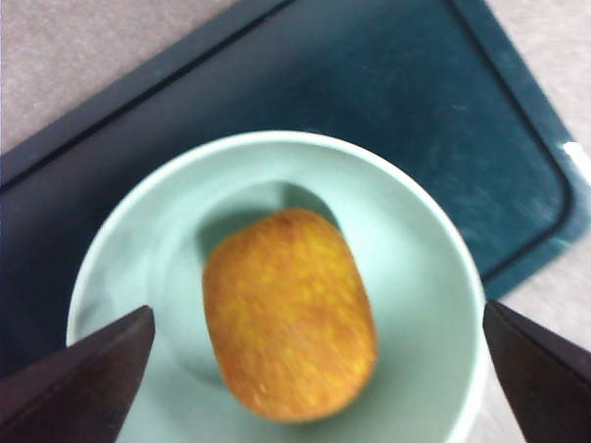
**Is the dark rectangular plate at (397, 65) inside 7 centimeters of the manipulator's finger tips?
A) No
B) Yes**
A

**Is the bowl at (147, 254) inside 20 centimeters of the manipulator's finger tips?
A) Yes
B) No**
A

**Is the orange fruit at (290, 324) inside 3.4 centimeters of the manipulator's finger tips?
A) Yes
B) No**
A

